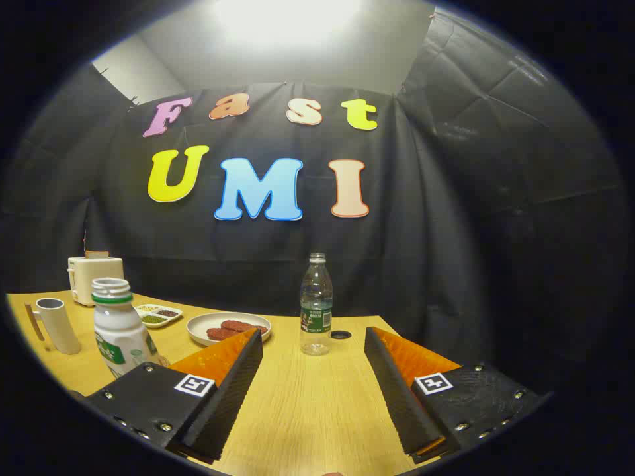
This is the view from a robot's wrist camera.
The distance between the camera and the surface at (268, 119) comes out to 80.5 centimeters.
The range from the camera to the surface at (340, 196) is 81.9 centimeters.
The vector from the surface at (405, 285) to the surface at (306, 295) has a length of 56.6 centimeters.
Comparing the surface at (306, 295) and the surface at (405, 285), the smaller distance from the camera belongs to the surface at (306, 295).
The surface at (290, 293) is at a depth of 76.0 centimeters.
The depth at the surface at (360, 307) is 79.2 centimeters.
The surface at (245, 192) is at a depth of 76.2 centimeters.
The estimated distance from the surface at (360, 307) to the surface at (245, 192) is 66.8 centimeters.
